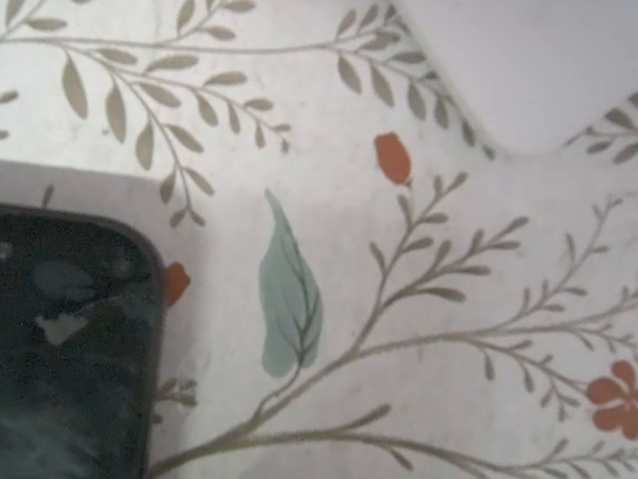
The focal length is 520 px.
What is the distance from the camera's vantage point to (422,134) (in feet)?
0.350

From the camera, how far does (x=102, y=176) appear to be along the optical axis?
0.311ft

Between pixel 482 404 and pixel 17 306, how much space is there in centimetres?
8.9

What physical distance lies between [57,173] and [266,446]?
6.4cm

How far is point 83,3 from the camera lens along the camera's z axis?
9.6 centimetres

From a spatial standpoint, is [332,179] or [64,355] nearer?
[64,355]

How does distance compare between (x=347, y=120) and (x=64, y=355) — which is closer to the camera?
(x=64, y=355)

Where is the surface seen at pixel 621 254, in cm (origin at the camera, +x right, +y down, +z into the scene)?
(5.9, 0.3, 11.3)

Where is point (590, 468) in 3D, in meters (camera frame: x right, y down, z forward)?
(0.052, 0.042, 0.110)

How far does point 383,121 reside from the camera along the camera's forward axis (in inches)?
4.15

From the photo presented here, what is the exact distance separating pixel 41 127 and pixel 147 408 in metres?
0.054

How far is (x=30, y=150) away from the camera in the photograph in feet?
0.304

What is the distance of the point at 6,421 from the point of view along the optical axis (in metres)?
0.080

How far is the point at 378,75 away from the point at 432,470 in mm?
73

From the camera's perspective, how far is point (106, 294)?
0.083 meters

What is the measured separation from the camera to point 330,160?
0.103m

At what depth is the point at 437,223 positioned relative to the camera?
10.6 cm

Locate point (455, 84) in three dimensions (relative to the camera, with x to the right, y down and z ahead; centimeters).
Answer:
(2.5, -2.7, 10.2)

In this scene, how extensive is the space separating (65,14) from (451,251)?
0.088m

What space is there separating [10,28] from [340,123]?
6.7 centimetres
